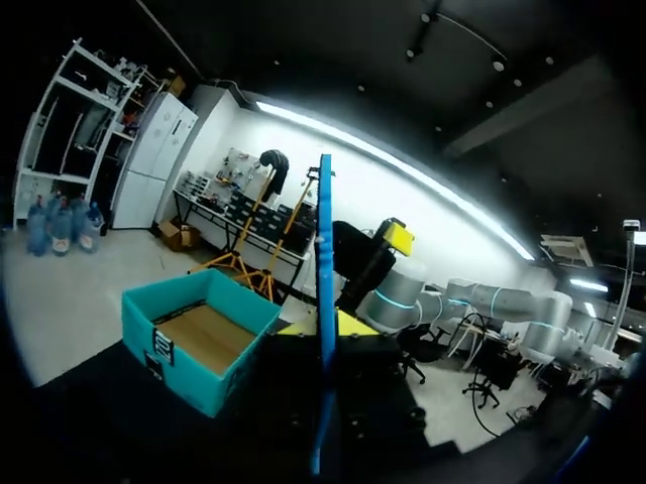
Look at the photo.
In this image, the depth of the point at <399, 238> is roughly 0.18 metres.
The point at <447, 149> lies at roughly 2.75 metres from the camera.
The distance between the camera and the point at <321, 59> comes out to 2.37 metres.
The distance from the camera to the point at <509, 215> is 2.87 metres.
